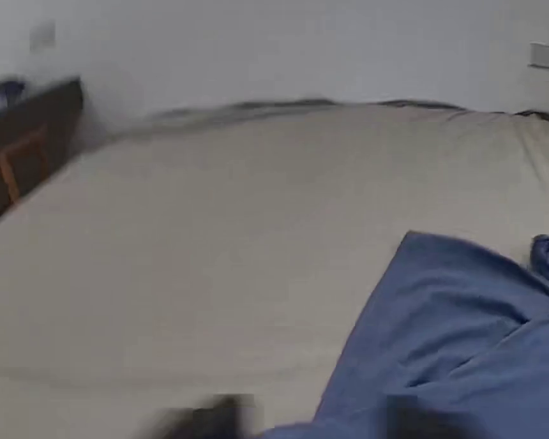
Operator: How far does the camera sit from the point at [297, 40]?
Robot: It's roughly 1.283 meters from the lens.
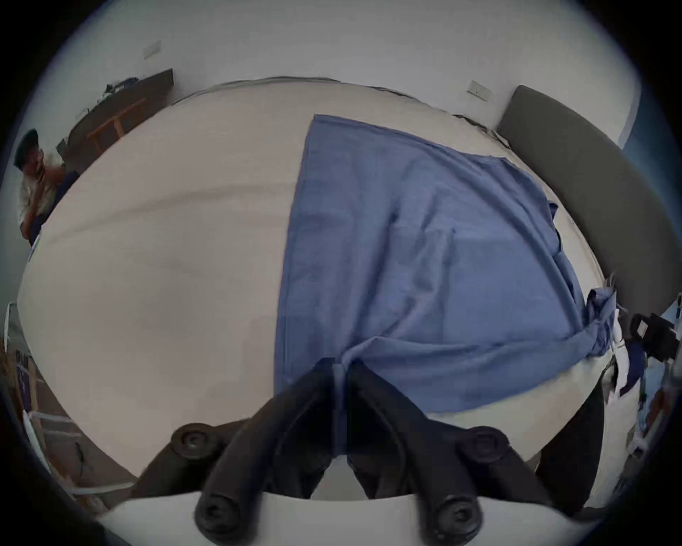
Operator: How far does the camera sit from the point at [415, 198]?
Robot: It's roughly 0.212 meters from the lens.
